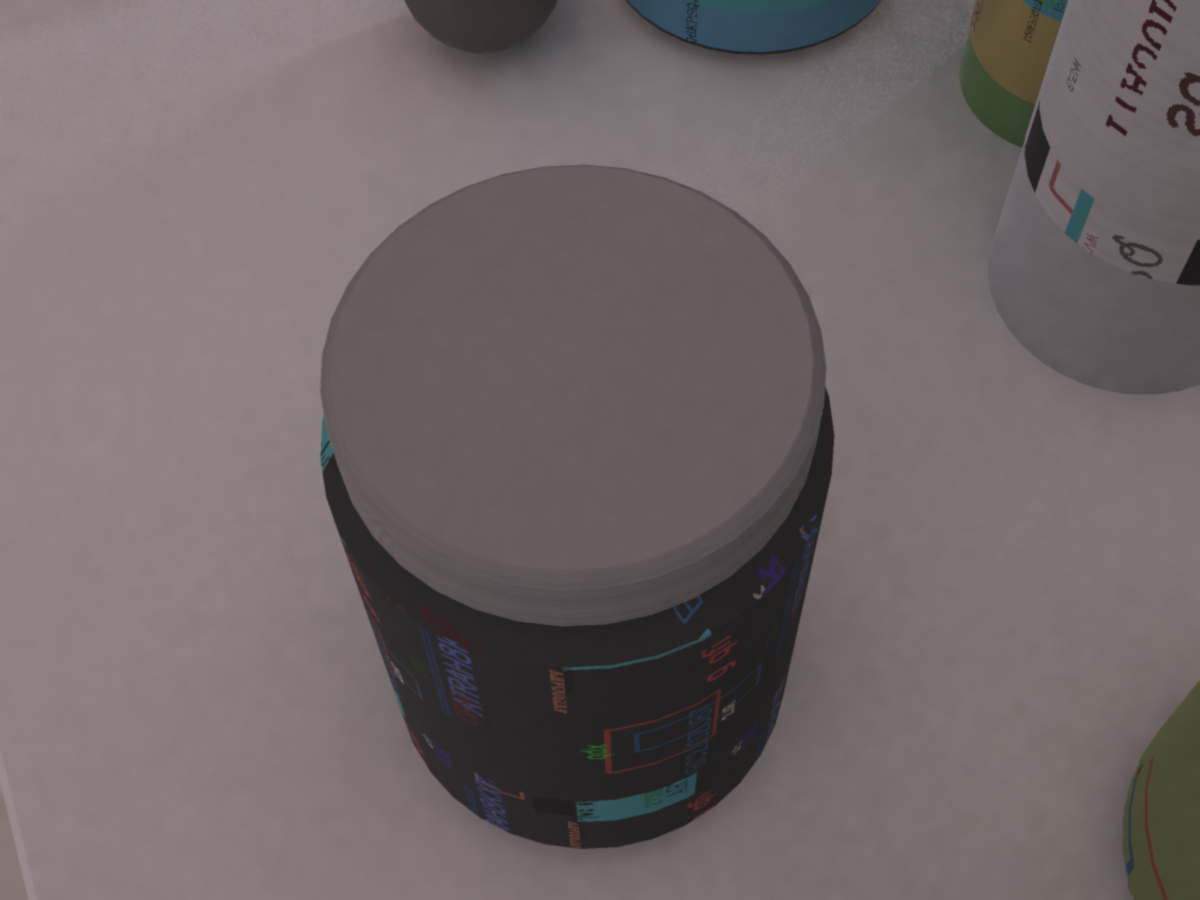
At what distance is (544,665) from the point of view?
21.7cm

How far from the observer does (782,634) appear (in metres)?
0.249

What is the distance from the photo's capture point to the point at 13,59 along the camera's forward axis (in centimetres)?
39.9

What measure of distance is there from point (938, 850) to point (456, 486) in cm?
13.8

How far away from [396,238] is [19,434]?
153 mm

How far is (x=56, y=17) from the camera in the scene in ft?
1.333

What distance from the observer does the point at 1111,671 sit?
314 mm

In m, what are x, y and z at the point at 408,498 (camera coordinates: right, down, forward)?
(-0.025, 0.006, 0.208)

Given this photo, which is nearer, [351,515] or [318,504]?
[351,515]

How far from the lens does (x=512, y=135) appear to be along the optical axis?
0.384m

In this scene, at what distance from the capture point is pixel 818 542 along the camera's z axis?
32.9cm

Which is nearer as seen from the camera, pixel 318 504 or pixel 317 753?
pixel 317 753

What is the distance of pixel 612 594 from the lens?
20.5cm

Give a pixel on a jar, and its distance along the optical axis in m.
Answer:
[580,492], 0.208 m

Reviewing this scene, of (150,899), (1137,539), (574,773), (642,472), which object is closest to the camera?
(642,472)

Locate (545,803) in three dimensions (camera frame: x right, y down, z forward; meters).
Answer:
(-0.009, 0.060, 0.271)

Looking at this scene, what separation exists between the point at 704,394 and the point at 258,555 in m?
0.145

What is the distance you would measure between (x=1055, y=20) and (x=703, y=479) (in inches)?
7.34
